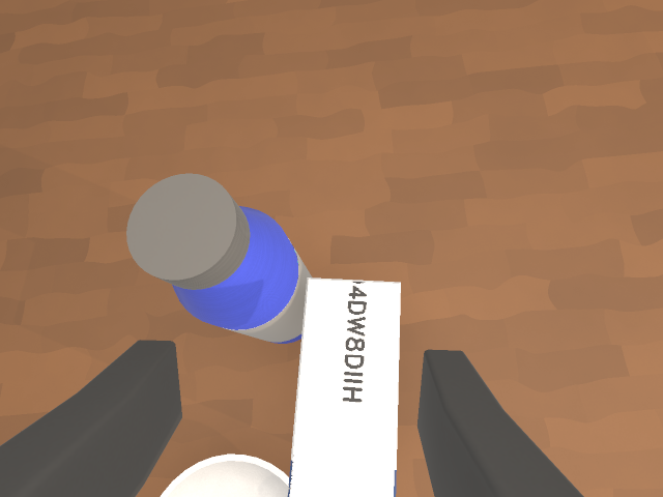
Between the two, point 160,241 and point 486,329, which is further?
point 486,329

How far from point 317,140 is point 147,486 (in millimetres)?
221

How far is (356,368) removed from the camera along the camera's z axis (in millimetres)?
150

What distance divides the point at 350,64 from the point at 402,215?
0.380 feet

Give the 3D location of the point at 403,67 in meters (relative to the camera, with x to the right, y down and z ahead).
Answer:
(0.049, -0.122, 0.279)

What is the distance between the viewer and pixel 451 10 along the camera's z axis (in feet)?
0.949

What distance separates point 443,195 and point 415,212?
20 mm

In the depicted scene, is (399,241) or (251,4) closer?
(399,241)

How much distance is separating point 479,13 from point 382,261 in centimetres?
19.0

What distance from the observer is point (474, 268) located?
0.237 m

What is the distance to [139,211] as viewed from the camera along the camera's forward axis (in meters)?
0.112

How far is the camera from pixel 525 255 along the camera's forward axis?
23.6 centimetres

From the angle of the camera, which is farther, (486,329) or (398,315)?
(486,329)

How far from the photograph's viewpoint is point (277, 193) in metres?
0.261

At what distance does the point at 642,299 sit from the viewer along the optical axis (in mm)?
224

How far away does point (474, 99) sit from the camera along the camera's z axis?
26.8 cm

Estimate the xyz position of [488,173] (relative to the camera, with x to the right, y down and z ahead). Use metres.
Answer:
(0.096, -0.046, 0.252)
